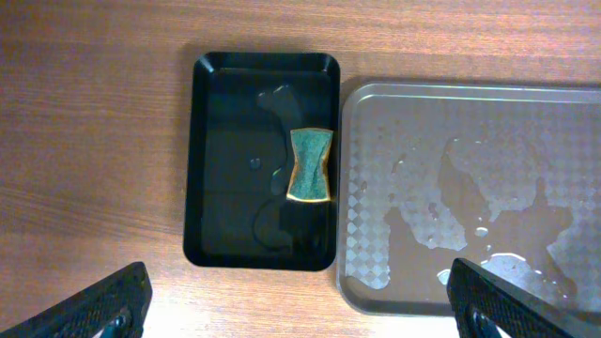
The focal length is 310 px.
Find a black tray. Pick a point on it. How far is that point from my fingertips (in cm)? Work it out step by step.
Where the fingertips would meet: at (298, 278), depth: about 9.5 cm
Black tray: at (235, 112), depth: about 42.2 cm
Ahead = object depth - fingertip depth = 42.2 - 9.5 = 32.7 cm
Right of the fingertips: about -9.0 cm
Down from the fingertips: about -11.4 cm
Distance = sqrt(ahead^2 + right^2 + down^2) = sqrt(32.7^2 + (-9.0)^2 + (-11.4)^2) = 35.8 cm
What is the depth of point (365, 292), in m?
0.397
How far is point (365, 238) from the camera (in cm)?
40.3
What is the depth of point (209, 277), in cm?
40.5
